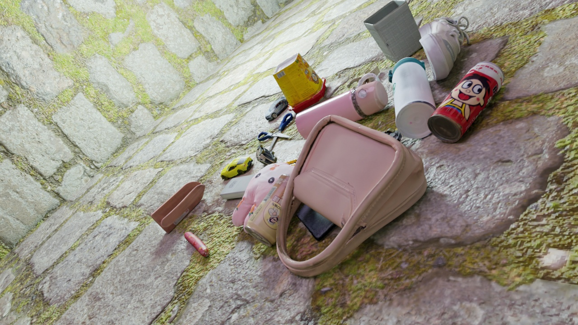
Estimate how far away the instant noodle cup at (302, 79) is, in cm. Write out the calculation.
Edges: (287, 59), (314, 104)
Real size parallel to the image plane ≈ 14.4 cm
Apparent size = √((314 − 287)² + (104 − 59)²) = 52 px
Focal length ≈ 410 px
Depth = focal length × real size ÷ apparent size = 410 × 14.4 ÷ 52 = 113.5 cm
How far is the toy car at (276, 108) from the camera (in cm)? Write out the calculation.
Edges: (285, 98), (265, 118)
Real size parallel to the image plane ≈ 8.5 cm
Apparent size = √((285 − 265)² + (118 − 98)²) = 28 px
Depth = focal length × real size ÷ apparent size = 410 × 8.5 ÷ 28 = 124.5 cm
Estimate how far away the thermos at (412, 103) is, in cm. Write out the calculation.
Edges: (406, 57), (419, 138)
Real size parallel to the image plane ≈ 14.8 cm
Apparent size = √((419 − 406)² + (138 − 57)²) = 82 px
Depth = focal length × real size ÷ apparent size = 410 × 14.8 ÷ 82 = 74.0 cm
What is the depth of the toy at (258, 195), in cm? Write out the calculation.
Edges: (295, 159), (235, 226)
Real size parallel to the image plane ≈ 17.2 cm
Apparent size = √((295 − 235)² + (226 − 159)²) = 90 px
Depth = focal length × real size ÷ apparent size = 410 × 17.2 ÷ 90 = 78.4 cm
